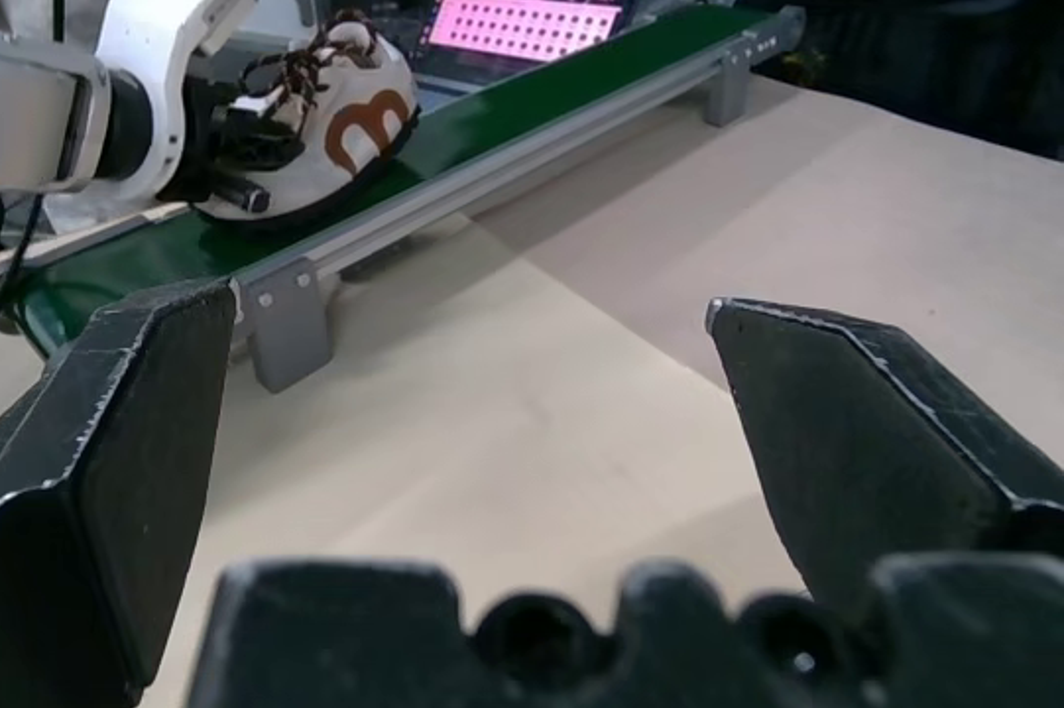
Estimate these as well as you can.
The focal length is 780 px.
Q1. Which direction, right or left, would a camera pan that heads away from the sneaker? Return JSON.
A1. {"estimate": "right"}

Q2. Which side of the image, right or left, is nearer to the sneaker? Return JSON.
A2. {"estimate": "left"}

